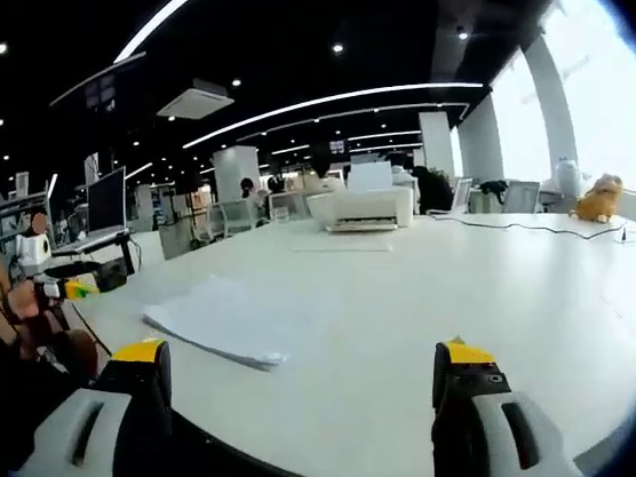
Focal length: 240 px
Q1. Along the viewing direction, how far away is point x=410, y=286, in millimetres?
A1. 393

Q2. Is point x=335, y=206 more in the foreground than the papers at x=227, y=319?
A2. Nope

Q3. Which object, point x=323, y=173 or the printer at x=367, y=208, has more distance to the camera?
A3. point x=323, y=173

